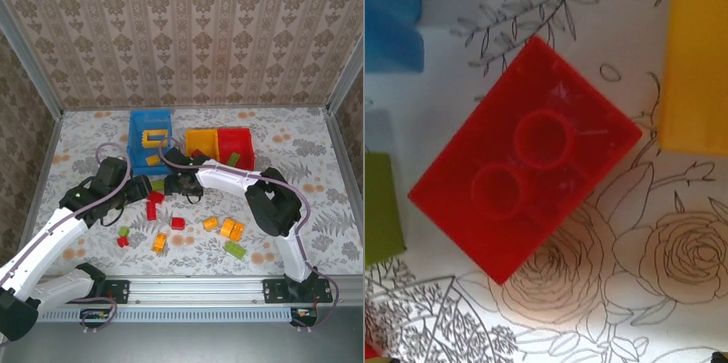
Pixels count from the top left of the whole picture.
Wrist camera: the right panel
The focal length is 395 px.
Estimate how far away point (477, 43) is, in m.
0.109
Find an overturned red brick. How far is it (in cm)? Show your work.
Position in the image: (526, 170)
Opposite edges: (451, 238), (590, 83)
Apparent size = √((590 - 451)² + (238 - 83)²) = 208 px
Actual size ≈ 4.9 cm
Distance = focal length × actual size / apparent size = 395 × 4.9 / 208 = 9.3 cm
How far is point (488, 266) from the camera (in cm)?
9.7
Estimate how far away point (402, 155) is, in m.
0.119
